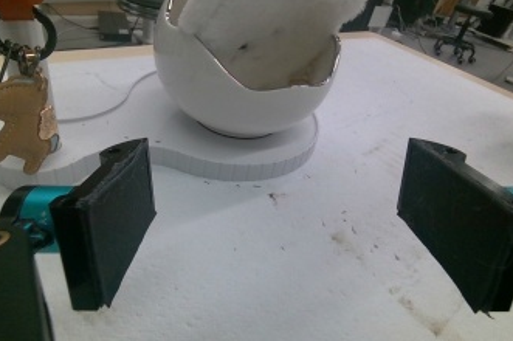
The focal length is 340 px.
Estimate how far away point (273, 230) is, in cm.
21.1
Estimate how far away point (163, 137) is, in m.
0.247
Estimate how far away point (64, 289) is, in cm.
15.7
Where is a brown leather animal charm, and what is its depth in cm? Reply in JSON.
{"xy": [17, 96], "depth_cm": 17.8}
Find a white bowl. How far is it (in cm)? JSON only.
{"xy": [245, 112], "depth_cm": 22.0}
